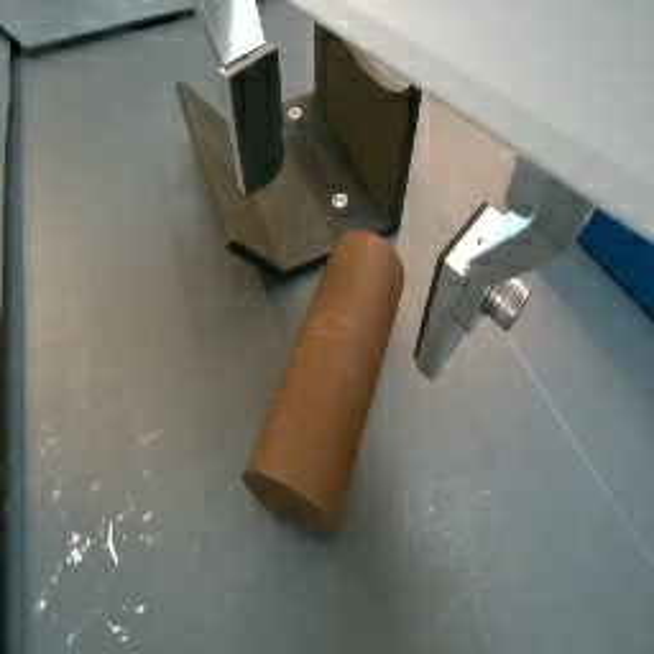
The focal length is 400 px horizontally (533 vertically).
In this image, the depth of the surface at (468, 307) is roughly 11 centimeters.
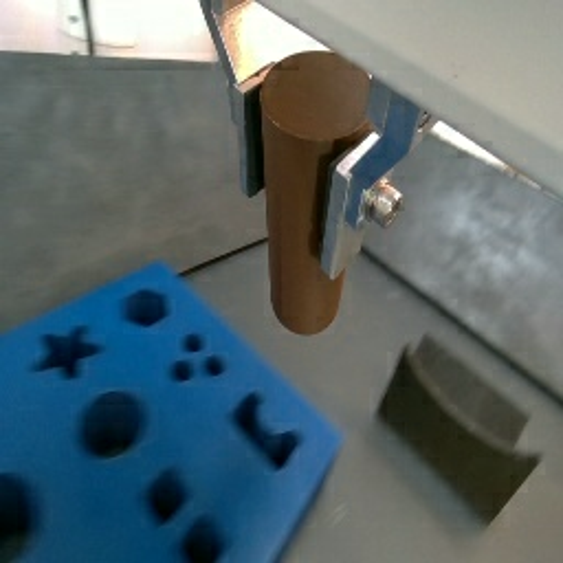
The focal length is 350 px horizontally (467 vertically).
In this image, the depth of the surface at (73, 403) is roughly 24 centimeters.
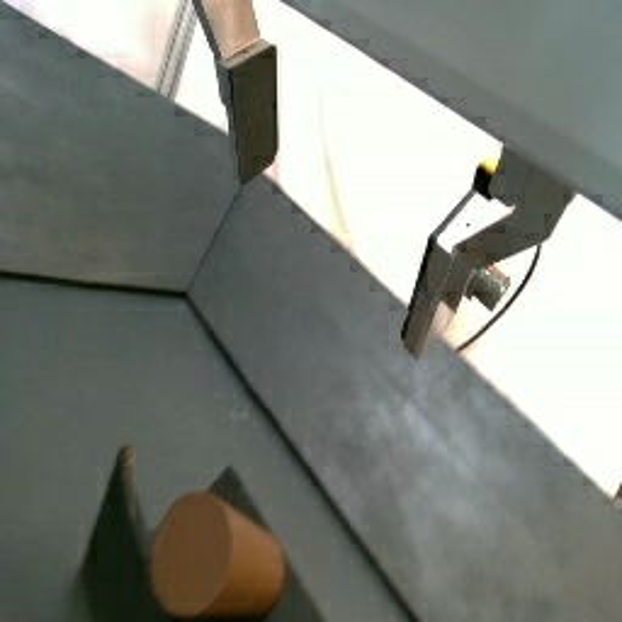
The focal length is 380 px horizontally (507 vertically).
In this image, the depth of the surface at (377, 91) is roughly 63 centimeters.
